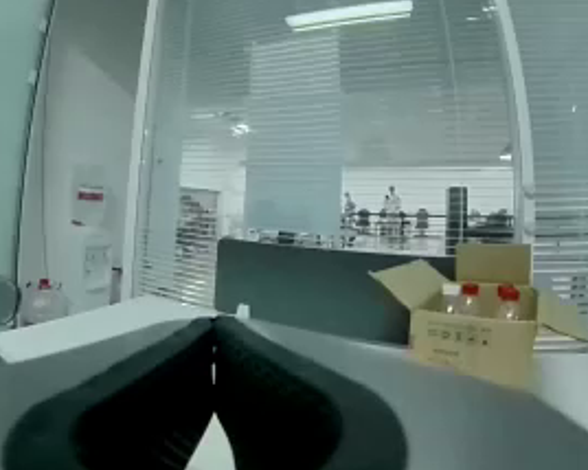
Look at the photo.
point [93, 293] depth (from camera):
206.3 centimetres
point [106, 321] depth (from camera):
85.8 centimetres
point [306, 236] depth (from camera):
103.6 centimetres
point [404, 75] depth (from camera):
90.9 centimetres
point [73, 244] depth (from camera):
198.1 centimetres
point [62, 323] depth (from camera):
77.8 centimetres
